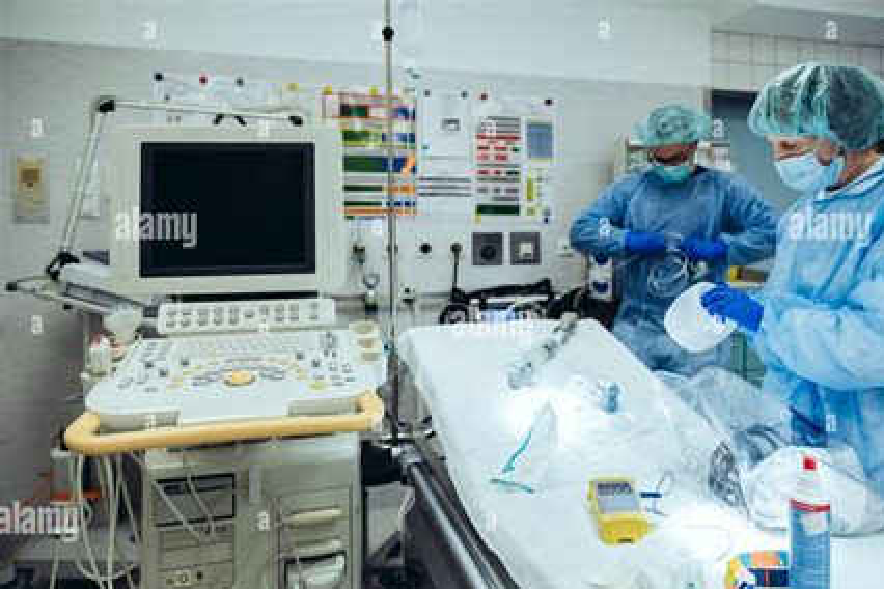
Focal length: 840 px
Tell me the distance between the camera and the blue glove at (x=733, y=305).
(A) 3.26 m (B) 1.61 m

(B) 1.61 m

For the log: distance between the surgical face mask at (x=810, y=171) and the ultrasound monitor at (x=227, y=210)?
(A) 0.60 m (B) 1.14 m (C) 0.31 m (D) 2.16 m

(B) 1.14 m

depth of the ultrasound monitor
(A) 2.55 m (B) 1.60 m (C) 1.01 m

(B) 1.60 m

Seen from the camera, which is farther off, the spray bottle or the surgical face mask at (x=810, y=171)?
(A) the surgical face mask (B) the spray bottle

(A) the surgical face mask

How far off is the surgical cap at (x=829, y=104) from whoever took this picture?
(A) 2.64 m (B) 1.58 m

(B) 1.58 m

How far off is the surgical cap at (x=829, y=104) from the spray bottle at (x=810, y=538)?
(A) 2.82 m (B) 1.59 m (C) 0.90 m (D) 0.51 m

(C) 0.90 m

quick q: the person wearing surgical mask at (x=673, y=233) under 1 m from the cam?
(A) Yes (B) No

(B) No

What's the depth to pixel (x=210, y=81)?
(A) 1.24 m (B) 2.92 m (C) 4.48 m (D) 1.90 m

(B) 2.92 m

